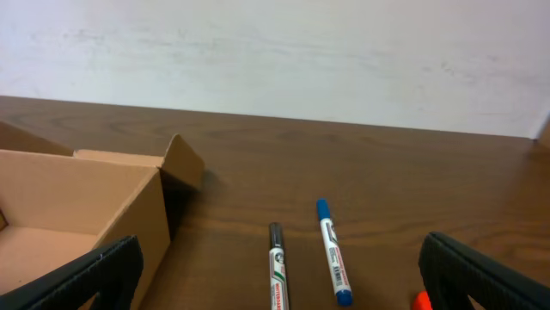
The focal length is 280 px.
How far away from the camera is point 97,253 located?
0.252 ft

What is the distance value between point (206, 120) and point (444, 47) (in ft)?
1.571

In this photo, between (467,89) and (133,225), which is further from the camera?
(467,89)

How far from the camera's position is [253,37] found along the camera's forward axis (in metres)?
0.512

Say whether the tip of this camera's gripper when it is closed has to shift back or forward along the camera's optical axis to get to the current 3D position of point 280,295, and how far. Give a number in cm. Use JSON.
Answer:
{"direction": "forward", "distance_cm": 15.0}

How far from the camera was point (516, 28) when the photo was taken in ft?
1.631

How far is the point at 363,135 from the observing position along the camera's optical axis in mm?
569

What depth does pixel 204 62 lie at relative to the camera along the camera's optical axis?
541mm

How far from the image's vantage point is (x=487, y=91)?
0.557 m

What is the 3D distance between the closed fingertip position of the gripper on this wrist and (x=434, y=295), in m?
0.053

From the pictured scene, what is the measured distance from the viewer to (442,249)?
83 millimetres

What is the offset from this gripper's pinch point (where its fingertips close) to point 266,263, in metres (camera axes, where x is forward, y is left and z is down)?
(0.197, 0.006, 0.079)

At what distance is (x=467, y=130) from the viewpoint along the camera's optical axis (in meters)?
0.603

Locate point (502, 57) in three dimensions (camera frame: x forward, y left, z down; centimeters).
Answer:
(52.3, -43.5, -18.3)

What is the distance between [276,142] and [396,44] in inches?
11.35

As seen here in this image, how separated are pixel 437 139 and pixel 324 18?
0.337m

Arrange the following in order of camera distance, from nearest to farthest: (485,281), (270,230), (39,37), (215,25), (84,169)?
(485,281), (84,169), (270,230), (215,25), (39,37)

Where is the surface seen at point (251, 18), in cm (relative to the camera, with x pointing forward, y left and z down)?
(49.5, 3.8, -24.1)

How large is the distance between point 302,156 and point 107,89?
1.430 ft

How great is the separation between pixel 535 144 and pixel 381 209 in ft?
1.565

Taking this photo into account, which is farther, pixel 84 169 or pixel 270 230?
pixel 270 230

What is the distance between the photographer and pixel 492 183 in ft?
1.472

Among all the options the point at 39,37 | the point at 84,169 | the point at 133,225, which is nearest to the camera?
the point at 133,225

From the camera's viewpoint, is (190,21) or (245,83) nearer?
(190,21)

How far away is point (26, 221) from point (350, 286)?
0.355 meters

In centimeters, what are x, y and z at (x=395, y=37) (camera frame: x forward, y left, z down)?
(50.9, -22.6, -21.3)

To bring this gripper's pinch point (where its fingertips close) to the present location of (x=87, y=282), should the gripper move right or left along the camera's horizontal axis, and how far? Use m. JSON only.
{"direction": "left", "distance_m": 0.046}
